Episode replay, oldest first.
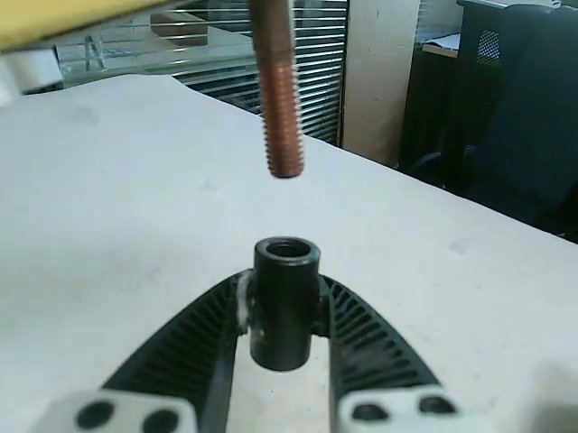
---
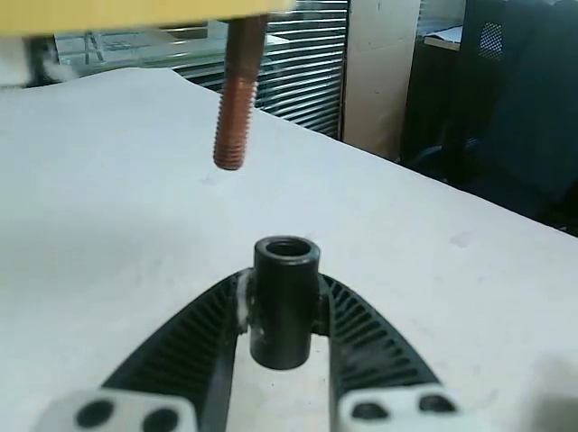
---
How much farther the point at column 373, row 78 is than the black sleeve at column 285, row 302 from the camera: 120cm.
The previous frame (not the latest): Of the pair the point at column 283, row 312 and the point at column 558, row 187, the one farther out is the point at column 558, row 187.
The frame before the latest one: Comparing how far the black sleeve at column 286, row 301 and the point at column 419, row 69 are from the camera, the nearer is the black sleeve at column 286, row 301.
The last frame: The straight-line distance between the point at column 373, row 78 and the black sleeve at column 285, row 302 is 131cm.
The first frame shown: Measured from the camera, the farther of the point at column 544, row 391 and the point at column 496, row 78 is the point at column 496, row 78.
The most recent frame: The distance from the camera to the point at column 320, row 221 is 38cm.
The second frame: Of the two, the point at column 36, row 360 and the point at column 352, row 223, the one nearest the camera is the point at column 36, row 360.
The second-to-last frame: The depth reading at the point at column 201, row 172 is 44cm.
